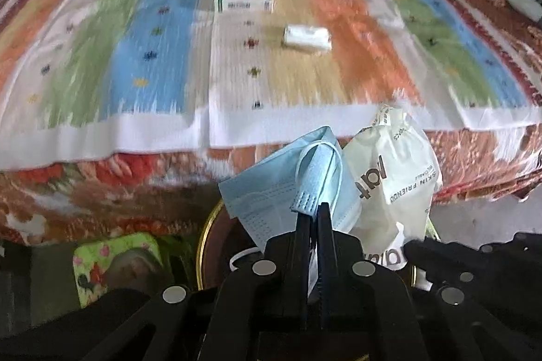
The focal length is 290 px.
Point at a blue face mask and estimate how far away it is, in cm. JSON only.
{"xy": [307, 173], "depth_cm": 13.6}
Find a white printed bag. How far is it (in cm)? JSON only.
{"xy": [392, 161], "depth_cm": 18.2}
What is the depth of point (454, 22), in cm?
57.3
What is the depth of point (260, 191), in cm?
15.3
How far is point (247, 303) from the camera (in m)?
0.065
